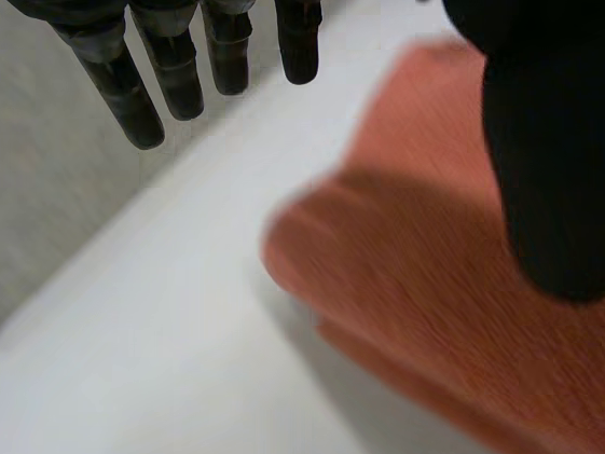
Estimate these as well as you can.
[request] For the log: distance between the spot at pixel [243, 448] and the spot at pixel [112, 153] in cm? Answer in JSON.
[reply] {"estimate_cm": 55.7}
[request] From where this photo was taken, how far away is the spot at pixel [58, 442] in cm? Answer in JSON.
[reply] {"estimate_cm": 30.4}
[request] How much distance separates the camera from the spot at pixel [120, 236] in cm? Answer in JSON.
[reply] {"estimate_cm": 57.5}
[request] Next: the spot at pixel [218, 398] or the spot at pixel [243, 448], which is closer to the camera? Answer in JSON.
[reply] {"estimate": "spot at pixel [243, 448]"}
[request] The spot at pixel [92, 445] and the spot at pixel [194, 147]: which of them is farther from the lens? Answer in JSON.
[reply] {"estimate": "spot at pixel [194, 147]"}
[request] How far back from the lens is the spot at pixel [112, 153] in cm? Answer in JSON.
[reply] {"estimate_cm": 65.0}
